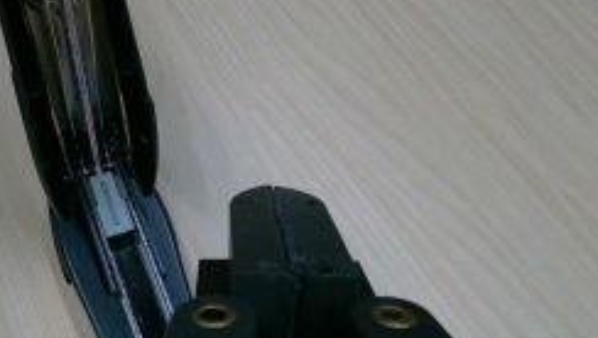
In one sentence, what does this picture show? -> An open dark stapler lies on a pale wood-grain surface, with a black gripper at the bottom of the view.
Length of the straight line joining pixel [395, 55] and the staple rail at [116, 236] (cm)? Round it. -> 22 cm
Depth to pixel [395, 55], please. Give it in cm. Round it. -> 35 cm
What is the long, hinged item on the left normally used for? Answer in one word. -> Stapling
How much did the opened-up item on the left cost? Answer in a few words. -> Can't tell from the photo.
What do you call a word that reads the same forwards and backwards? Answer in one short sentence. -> It is called a palindrome.
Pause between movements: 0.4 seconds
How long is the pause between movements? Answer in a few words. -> 0.4 seconds
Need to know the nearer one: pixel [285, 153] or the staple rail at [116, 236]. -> the staple rail at [116, 236]
